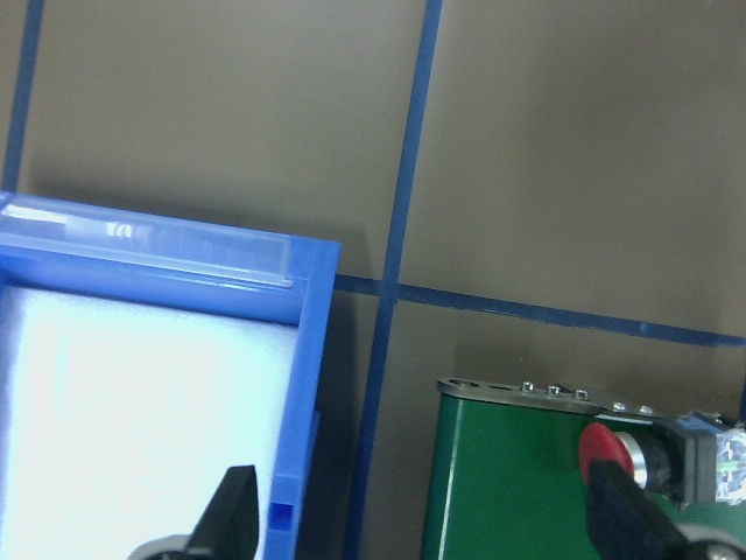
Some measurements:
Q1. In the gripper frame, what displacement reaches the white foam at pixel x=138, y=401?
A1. left: 14.8 cm, down: 2.7 cm and forward: 14.2 cm

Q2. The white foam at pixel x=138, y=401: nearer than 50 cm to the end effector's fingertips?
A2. yes

